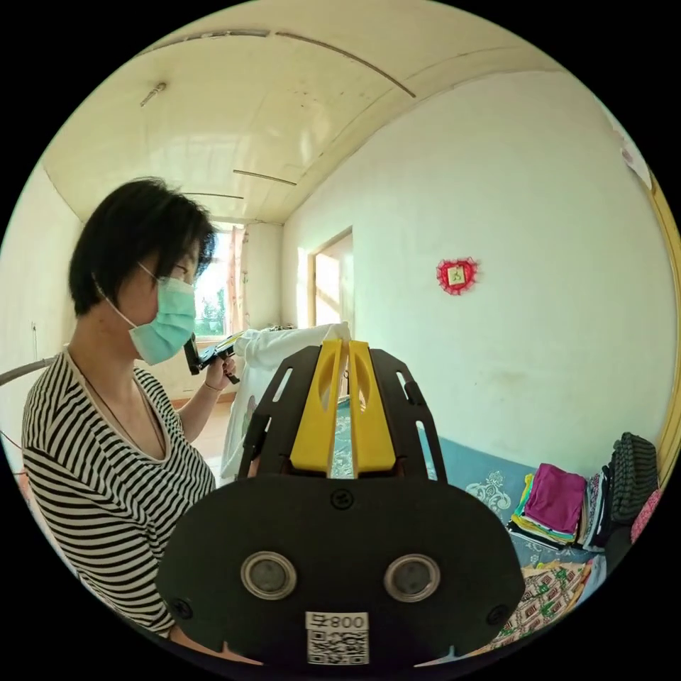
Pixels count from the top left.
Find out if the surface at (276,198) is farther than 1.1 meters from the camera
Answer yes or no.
yes
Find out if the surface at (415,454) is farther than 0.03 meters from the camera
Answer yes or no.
yes
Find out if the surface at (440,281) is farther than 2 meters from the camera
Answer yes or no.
no
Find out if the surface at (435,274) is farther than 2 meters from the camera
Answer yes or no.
no
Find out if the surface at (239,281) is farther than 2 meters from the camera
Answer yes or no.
yes
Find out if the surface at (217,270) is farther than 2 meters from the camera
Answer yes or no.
yes
